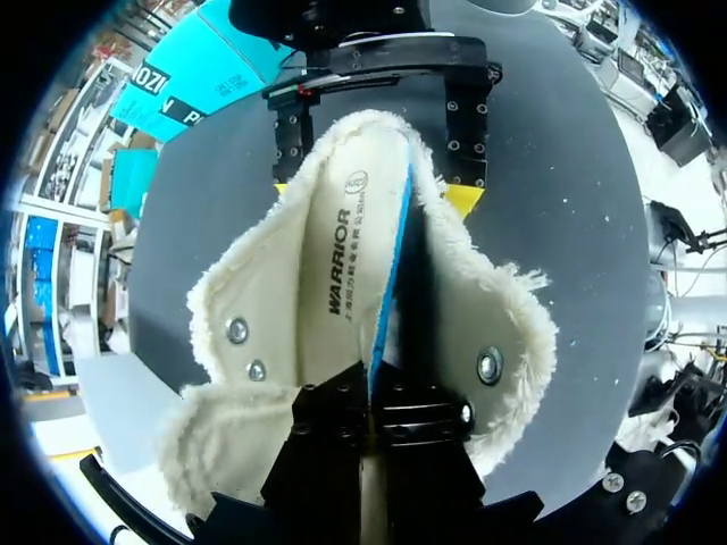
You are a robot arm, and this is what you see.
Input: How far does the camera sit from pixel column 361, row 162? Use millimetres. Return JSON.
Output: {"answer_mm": 117}
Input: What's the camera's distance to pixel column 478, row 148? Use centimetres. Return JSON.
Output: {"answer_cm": 10}
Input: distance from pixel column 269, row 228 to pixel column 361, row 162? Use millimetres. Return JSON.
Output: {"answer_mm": 60}
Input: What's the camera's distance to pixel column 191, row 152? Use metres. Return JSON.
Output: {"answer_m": 0.21}
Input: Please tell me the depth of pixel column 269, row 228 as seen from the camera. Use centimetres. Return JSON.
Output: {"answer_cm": 9}
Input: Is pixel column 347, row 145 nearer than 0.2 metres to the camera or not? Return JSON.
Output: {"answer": true}
